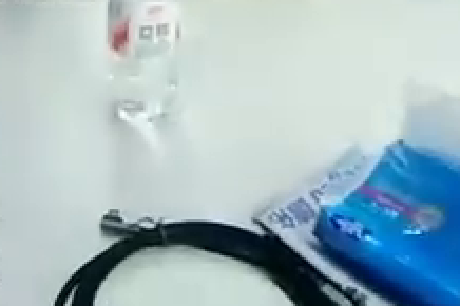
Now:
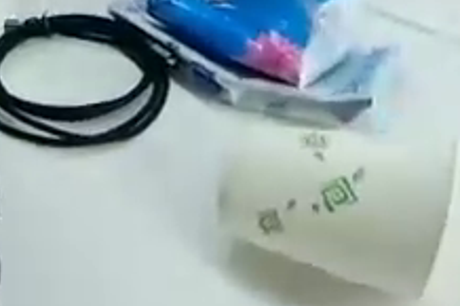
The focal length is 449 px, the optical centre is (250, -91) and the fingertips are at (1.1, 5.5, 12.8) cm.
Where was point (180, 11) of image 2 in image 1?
[368, 249]
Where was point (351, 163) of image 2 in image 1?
out of view
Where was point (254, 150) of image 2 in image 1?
out of view
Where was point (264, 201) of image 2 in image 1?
out of view
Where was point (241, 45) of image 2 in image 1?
[458, 302]
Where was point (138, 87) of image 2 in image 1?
out of view
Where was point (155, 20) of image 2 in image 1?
[327, 250]
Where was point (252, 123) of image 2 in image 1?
out of view
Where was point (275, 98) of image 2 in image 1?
out of view
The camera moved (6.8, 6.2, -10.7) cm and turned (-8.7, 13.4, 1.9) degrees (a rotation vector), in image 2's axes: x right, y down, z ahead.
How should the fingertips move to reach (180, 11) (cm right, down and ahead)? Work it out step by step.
Match in image 1: (368, 249)
Lens distortion: too large to triangulate
Depth ~ 29.9 cm
Right of the camera ~ -4.8 cm
Down from the camera ~ 7.0 cm
Offset = (right, down, depth) - fingertips = (-4.8, 7.0, 29.9) - (1.1, 5.5, 12.8) = (-5.9, 1.5, 17.1) cm
Between the fingers? no
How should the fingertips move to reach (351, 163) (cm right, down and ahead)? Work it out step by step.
Match in image 1: out of view, so can't triangulate
Depth ~ 13.4 cm
Right of the camera ~ 3.5 cm
Down from the camera ~ 8.8 cm
Offset = (right, down, depth) - fingertips = (3.5, 8.8, 13.4) - (1.1, 5.5, 12.8) = (2.4, 3.3, 0.6) cm
Between the fingers? no
